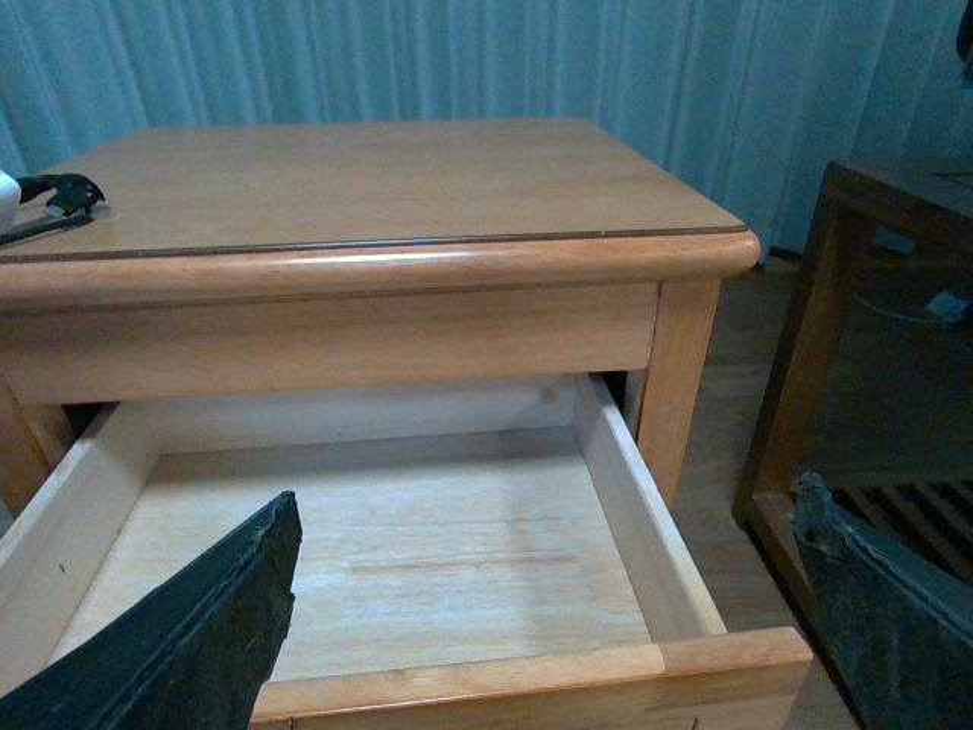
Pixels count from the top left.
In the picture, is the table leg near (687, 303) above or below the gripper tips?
above

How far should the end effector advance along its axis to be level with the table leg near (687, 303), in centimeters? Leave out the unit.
25.8

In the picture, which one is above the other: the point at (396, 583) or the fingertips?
the fingertips

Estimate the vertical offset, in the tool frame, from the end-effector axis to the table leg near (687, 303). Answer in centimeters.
down: 7.5

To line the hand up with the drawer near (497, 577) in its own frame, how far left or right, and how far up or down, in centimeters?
left: 0.2, down: 22.8

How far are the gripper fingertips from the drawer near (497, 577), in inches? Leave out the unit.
11.6

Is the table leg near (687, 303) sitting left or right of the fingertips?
right

